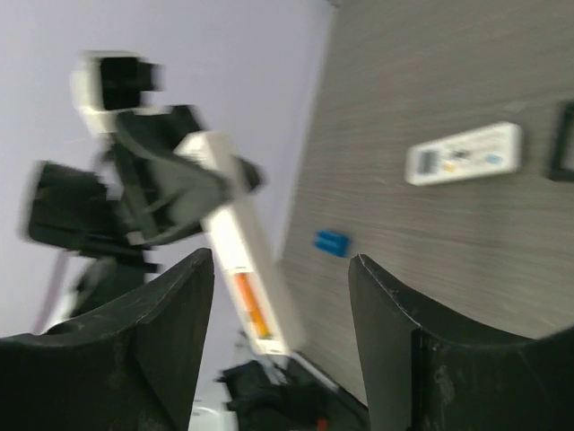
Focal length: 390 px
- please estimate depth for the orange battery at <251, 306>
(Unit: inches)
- about 9.8 inches
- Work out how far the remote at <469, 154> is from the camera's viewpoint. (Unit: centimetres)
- about 40.8 centimetres
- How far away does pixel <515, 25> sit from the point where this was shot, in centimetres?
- about 41.8 centimetres
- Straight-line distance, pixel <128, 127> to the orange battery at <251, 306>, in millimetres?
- about 150 millimetres
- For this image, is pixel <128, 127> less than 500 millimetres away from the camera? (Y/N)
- Y
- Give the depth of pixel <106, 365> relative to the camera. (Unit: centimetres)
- about 6.1 centimetres
